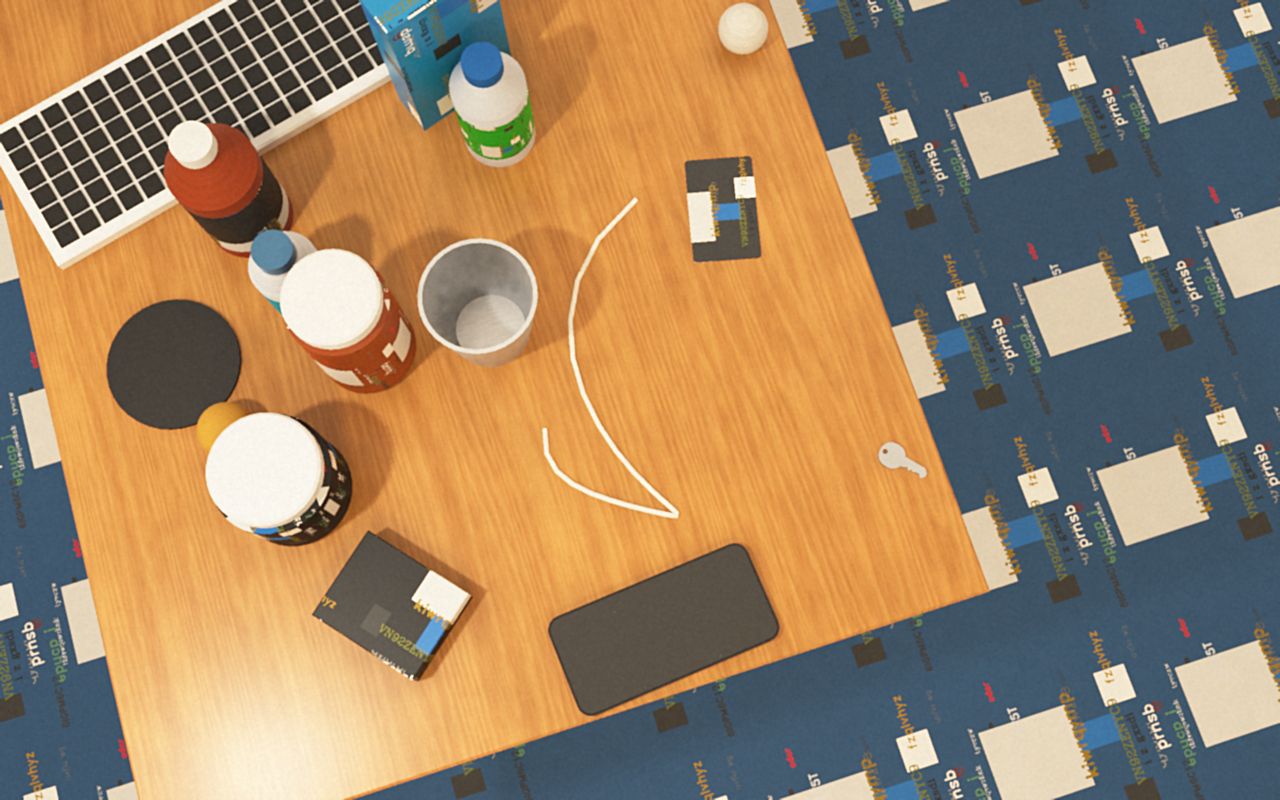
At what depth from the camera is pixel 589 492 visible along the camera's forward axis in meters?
1.052

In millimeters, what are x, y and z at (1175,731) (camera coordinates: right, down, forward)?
(726, 450, 1890)

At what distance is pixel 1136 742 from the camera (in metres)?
1.887

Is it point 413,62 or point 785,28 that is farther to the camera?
point 785,28

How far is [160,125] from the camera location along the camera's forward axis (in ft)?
3.642

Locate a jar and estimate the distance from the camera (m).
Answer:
(279,479), 0.961 m

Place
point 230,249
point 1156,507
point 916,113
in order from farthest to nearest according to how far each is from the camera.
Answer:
point 916,113, point 1156,507, point 230,249

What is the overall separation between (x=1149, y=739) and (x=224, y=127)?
4.855 feet

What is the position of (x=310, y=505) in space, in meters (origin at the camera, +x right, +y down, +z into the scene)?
(-0.229, 0.073, 0.969)

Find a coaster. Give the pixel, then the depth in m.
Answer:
(173, 363), 1.076 m

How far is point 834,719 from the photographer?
74.68 inches

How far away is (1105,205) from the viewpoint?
2059mm

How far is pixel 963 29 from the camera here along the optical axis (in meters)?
2.124

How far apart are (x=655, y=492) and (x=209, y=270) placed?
39.3 centimetres

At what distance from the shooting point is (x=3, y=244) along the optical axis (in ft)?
6.751

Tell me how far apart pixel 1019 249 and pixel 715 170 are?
1057mm

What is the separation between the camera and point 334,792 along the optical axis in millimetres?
1008

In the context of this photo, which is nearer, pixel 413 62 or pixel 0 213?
pixel 413 62

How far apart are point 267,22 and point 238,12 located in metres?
0.026
